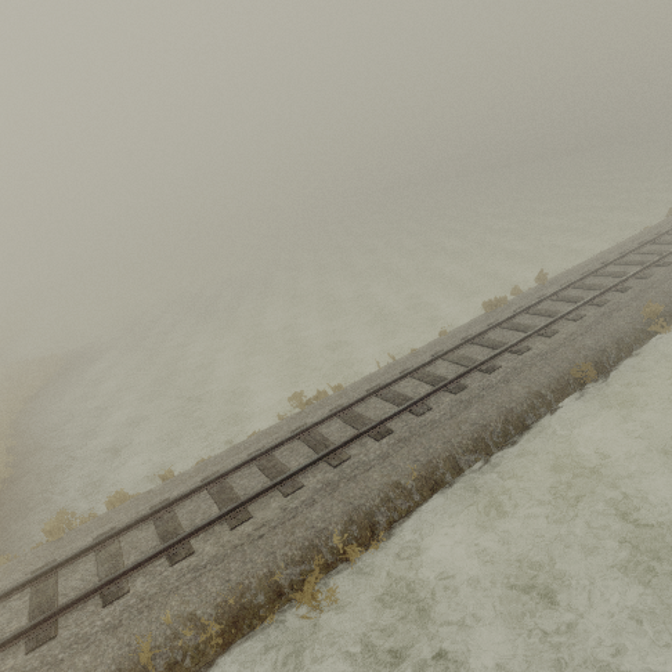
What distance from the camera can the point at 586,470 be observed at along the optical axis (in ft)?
34.1

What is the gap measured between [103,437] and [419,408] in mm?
13253

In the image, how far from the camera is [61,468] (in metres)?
16.0

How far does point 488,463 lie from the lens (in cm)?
1080

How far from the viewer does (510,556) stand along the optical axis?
28.2 ft

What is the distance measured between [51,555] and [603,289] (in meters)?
19.0

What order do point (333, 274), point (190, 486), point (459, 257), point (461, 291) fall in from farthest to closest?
point (333, 274) > point (459, 257) > point (461, 291) > point (190, 486)

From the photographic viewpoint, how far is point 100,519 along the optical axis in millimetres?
11385

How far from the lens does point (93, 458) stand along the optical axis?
16220 mm

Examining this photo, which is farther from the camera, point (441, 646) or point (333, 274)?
point (333, 274)

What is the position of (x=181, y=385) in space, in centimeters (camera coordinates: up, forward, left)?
(-246, 2132, 752)

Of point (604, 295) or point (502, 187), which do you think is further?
point (502, 187)

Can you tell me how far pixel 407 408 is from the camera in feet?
40.3

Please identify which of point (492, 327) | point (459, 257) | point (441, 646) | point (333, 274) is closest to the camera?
point (441, 646)

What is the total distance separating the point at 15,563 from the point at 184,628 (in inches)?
233

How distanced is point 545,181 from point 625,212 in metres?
21.9

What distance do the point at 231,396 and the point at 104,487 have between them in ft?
20.3

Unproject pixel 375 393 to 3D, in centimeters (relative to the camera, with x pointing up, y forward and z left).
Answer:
(-182, 1360, -121)

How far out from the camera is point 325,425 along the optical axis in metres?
12.7

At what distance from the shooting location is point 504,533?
30.1 feet
